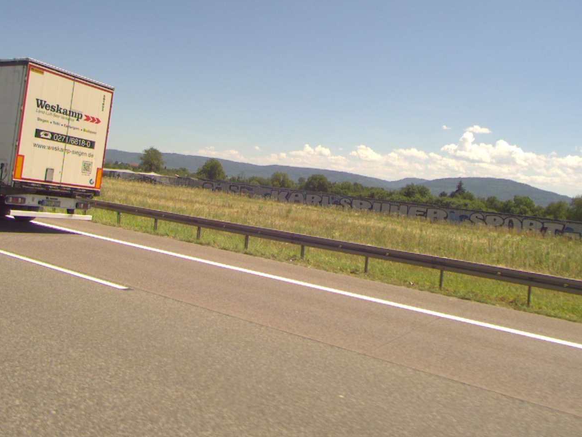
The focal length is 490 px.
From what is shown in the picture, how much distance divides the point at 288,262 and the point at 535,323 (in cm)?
628

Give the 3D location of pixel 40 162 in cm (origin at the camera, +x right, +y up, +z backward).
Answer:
(-558, 118, -1074)

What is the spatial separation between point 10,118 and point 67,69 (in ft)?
6.27

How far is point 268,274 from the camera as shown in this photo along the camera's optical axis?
10762 mm

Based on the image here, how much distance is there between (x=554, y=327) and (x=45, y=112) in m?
11.2

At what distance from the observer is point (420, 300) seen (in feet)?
33.4

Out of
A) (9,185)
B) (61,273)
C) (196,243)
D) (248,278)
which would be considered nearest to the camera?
(61,273)

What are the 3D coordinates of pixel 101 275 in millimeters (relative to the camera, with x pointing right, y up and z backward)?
(-3084, -887, -7960)

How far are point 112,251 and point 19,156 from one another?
3063 millimetres

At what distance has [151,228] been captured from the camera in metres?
19.8

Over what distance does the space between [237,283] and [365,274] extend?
4.70 metres

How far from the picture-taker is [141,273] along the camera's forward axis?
28.7 ft

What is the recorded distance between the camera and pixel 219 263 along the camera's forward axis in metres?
11.7

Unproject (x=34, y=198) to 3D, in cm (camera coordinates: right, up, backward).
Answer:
(-613, 45, -1155)

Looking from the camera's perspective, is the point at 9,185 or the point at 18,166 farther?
the point at 9,185

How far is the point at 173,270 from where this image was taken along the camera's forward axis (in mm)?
9519

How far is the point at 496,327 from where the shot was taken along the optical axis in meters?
8.84

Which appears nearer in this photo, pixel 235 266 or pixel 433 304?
pixel 433 304

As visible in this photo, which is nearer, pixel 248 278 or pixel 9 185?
pixel 248 278

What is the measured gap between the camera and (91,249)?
1087 centimetres

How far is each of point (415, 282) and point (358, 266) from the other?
126 inches

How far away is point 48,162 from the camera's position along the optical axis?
35.7 ft

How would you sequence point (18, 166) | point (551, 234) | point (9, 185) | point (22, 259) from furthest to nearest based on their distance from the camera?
point (551, 234) > point (9, 185) > point (18, 166) > point (22, 259)
